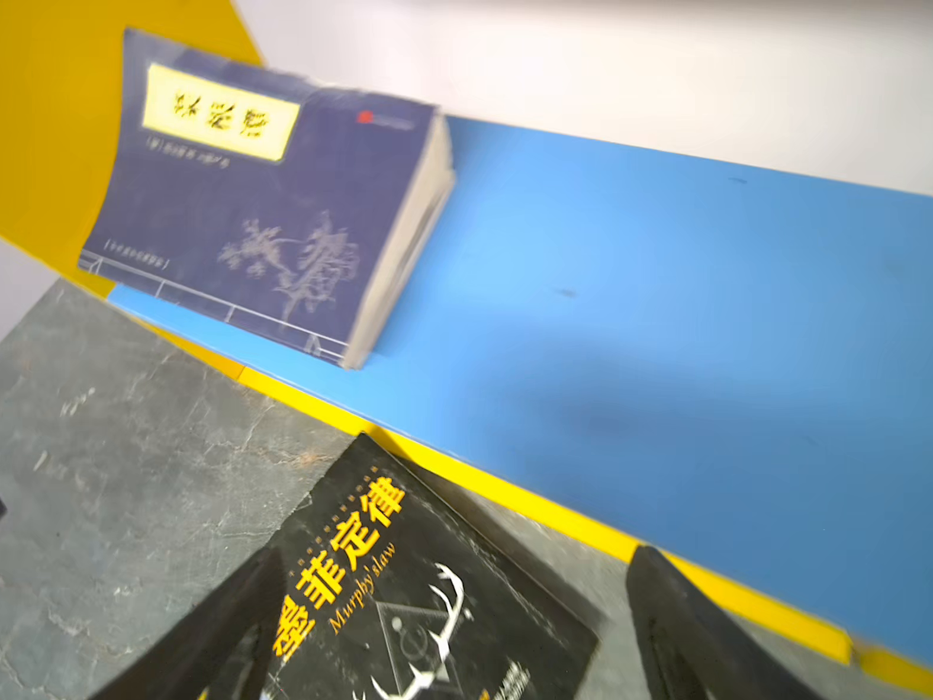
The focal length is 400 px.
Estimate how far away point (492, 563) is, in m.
0.271
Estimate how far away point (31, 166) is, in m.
0.203
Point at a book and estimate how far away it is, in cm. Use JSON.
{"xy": [280, 181], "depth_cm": 21.0}
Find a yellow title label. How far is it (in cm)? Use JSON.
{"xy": [206, 112], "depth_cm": 22.5}
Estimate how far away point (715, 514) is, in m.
0.158
